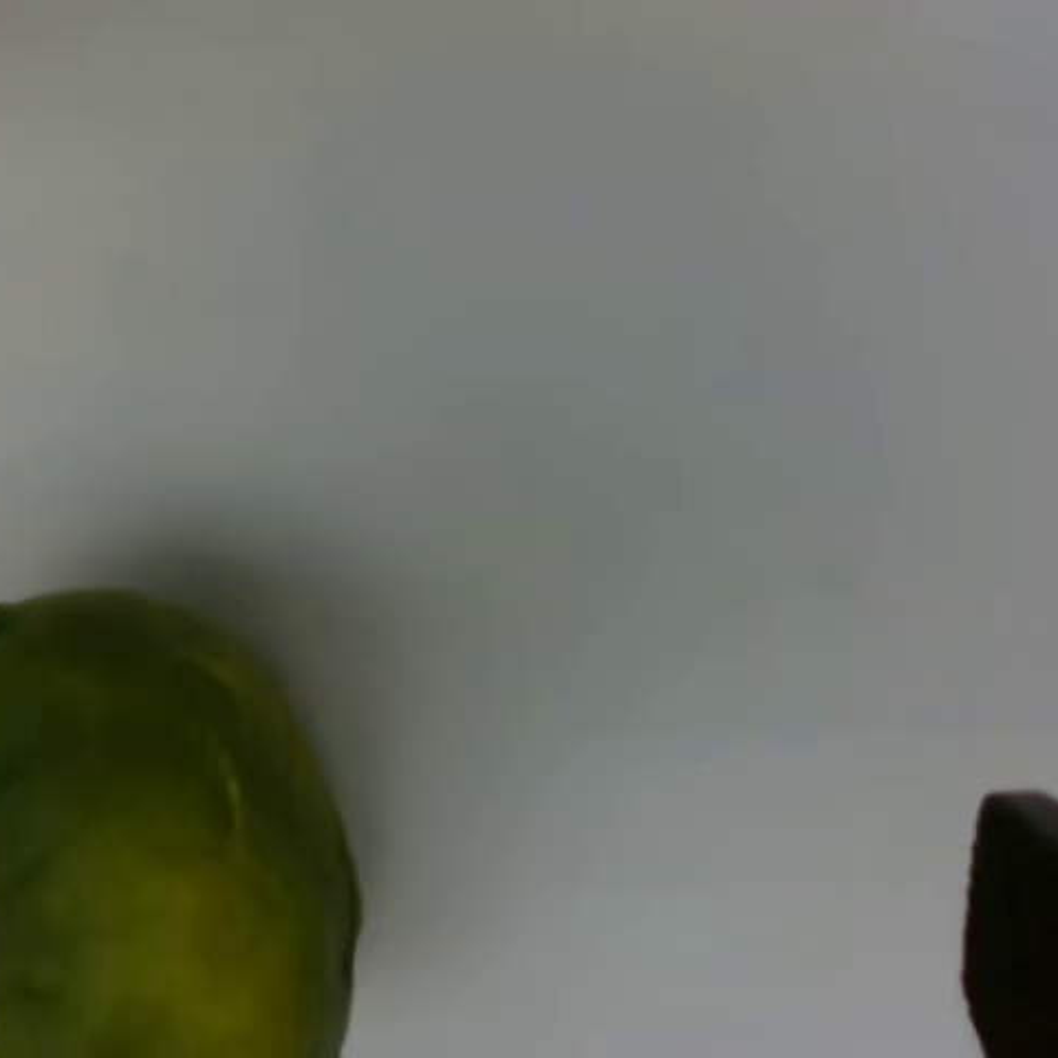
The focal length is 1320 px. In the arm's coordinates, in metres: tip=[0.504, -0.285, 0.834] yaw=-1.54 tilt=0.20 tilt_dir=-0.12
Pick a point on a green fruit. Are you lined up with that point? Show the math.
Green fruit: pixel (124, 761)
Spot straight below the gripper: (435, 603)
Gap right in the picture ≈ -0.042 m
Gap up in the picture ≈ -0.007 m
Picture right, in the arm's axes = (cos(yaw), sin(yaw)) = (cos(-1.54), sin(-1.54)) = (0.031, -1.000)
Picture up, in the arm's axes = (-sin(yaw), cos(yaw)) = (1.000, 0.031)
Move = gap right × picture right + gap up × picture up = -0.042 × (0.031, -1.000) + (-0.007) × (1.000, 0.031) = (-0.008, 0.042) m
Goal = tip + move = (0.504, -0.285) + (-0.008, 0.042) = (0.496, -0.243) m
Length of the move = √((-0.008)² + 0.042²) = 0.043 m
Lined up (within 0.02 m)? 0.043 ≥ 0.02, so no
